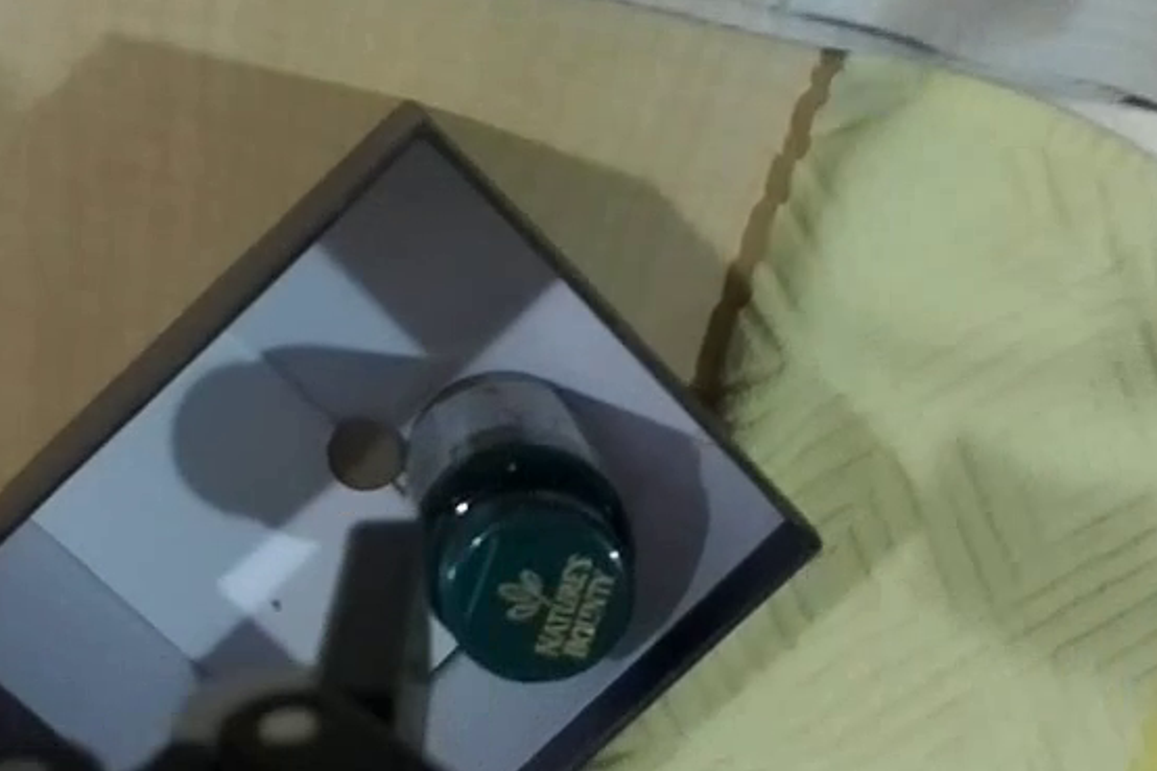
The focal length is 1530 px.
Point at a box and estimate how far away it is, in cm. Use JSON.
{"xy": [132, 581], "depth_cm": 41.1}
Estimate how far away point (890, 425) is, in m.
0.428
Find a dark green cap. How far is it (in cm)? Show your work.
Position in the image: (531, 561)
Edge pixels: (532, 494), (532, 680)
Size in the image = 680 - 494 = 186 px
True size ≈ 4.0 cm
Depth = focal length × true size / size in the image = 1530 × 4.0 / 186 = 32.9 cm
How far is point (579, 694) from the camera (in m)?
0.337
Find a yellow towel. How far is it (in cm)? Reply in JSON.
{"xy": [1043, 404], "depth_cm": 43.1}
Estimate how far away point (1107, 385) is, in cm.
43.1
